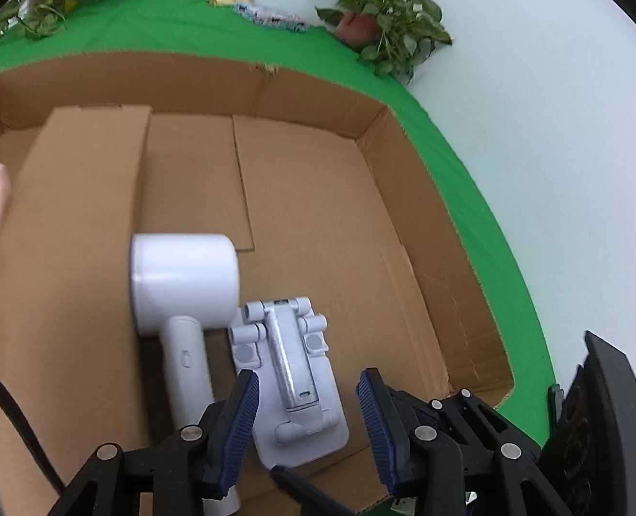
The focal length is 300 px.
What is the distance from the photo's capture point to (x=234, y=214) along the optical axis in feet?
0.793

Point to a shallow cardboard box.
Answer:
[431,312]

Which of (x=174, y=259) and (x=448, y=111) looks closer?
(x=174, y=259)

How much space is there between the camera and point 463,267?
26.9 cm

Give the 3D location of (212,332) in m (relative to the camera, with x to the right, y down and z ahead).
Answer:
(-0.071, 0.048, 0.186)

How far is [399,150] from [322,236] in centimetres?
15.6

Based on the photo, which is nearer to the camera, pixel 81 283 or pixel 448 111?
pixel 81 283

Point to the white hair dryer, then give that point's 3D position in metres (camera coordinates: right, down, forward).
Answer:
(185,293), at (-0.068, 0.017, 0.142)

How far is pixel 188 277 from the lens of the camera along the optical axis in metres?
0.143

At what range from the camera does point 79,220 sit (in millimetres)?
112

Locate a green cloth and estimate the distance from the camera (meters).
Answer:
[493, 235], 0.570 meters

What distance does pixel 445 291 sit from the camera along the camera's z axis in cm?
28.5

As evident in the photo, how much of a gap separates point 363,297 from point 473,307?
0.362 feet

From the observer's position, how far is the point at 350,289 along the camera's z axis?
0.264m

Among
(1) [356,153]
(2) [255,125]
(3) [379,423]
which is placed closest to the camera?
(3) [379,423]

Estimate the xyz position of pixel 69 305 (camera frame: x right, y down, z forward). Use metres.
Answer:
(-0.107, 0.016, 0.093)

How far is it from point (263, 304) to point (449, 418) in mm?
132

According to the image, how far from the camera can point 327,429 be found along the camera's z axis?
0.530 feet

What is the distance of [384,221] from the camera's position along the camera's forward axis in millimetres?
337

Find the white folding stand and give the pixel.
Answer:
(296, 389)

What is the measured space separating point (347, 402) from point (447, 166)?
0.584m
